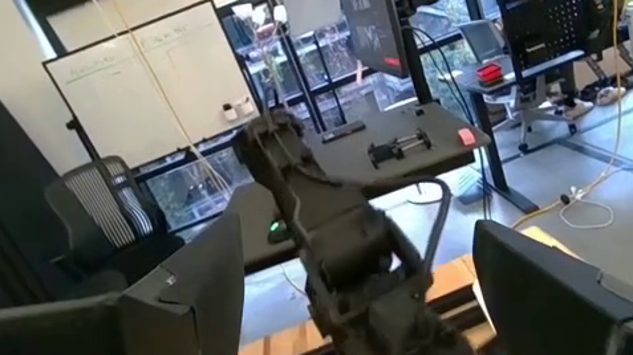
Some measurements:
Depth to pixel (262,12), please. It's roughly 3.35m from the lens.
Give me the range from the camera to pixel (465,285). Around 0.75m.
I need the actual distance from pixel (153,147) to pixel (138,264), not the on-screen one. My estimate is 1.15m.
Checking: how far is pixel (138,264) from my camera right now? I'd estimate 2.40m.
